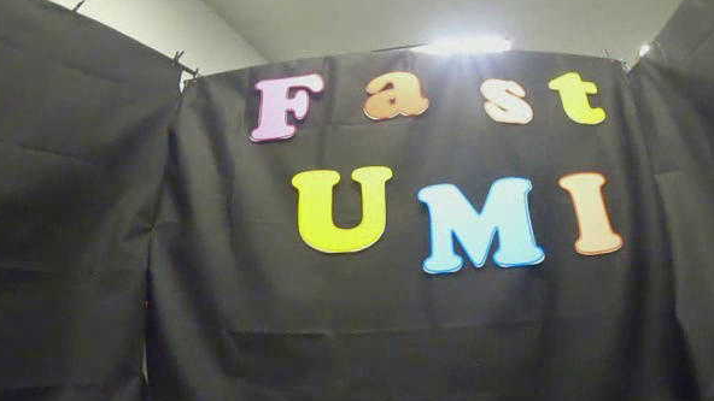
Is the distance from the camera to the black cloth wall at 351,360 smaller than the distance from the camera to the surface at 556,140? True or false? True
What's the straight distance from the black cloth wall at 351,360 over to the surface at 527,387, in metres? About 0.542 m
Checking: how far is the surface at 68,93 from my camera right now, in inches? About 41.5 in
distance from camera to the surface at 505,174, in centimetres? About 119.7 cm
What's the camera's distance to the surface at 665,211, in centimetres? About 92.1 cm
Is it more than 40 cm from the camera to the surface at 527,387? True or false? True
